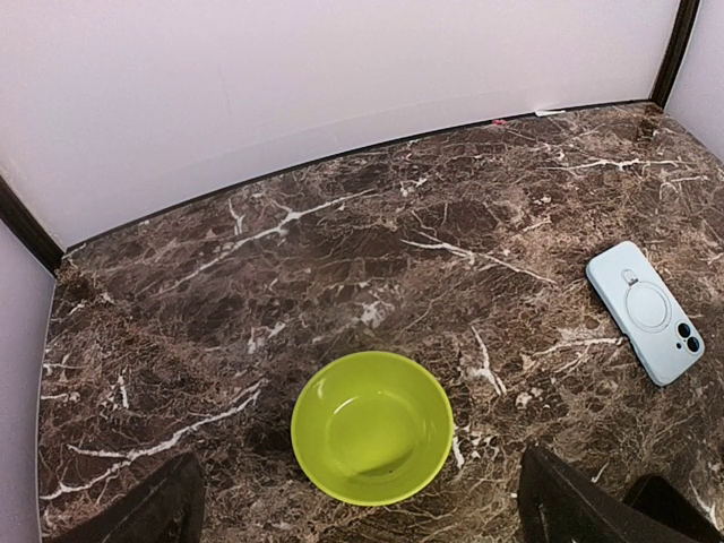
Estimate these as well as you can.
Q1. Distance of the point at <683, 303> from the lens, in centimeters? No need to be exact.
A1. 33 cm

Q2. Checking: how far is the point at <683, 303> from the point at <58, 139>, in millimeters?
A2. 778 mm

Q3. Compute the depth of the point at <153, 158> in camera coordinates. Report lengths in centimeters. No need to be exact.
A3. 45 cm

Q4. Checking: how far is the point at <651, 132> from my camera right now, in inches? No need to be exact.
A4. 20 in

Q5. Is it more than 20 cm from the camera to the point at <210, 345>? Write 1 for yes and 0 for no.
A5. 1

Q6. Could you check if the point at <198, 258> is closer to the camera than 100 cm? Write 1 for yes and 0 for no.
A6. 1

